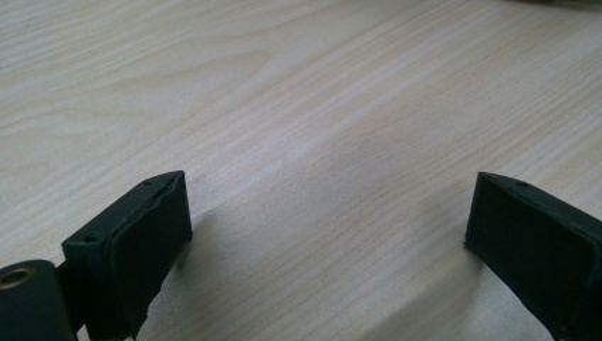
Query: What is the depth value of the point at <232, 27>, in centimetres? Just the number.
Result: 14.3
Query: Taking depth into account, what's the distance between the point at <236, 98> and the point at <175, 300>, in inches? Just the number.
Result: 3.0
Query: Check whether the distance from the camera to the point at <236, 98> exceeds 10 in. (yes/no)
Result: no
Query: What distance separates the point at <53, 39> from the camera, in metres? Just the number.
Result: 0.141
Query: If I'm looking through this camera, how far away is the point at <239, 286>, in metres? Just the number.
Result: 0.092
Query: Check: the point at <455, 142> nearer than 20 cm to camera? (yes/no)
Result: yes
